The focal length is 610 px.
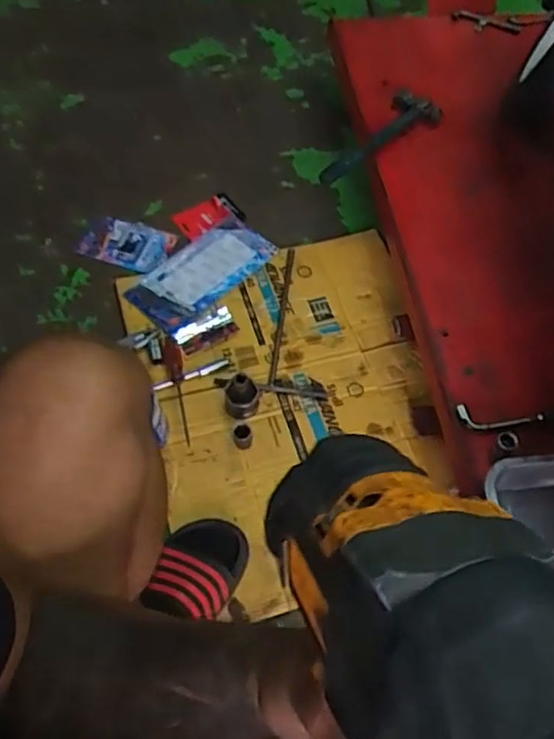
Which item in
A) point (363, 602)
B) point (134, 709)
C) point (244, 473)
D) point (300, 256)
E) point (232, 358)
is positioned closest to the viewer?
point (363, 602)

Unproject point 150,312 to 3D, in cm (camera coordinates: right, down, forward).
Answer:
(-21.6, -9.7, 103.3)

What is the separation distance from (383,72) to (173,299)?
0.750m

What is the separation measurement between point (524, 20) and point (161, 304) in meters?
1.012

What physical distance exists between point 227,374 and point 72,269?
1.184 feet

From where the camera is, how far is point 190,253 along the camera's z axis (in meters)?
1.119

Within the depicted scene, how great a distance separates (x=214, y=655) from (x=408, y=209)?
87.0cm

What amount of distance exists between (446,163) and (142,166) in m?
0.690

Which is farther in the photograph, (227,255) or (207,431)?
(227,255)

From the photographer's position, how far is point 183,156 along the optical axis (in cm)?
132.6

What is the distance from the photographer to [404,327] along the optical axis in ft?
3.387

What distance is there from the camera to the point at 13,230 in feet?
3.721

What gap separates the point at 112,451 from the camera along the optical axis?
447mm

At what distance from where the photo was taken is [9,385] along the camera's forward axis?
0.419 meters

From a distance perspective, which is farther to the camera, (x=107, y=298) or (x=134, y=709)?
(x=107, y=298)

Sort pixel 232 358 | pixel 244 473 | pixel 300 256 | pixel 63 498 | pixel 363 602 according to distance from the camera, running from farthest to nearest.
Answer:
pixel 300 256 → pixel 232 358 → pixel 244 473 → pixel 63 498 → pixel 363 602

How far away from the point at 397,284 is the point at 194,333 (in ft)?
1.212

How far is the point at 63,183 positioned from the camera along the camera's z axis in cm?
147.3

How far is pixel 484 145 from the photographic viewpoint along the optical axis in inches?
38.55

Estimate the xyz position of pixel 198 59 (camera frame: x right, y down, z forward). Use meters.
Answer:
(-0.193, -0.761, 1.486)

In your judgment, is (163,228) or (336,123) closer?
(163,228)

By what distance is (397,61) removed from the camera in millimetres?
1343

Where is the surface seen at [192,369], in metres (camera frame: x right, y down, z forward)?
(-0.135, 0.000, 0.967)
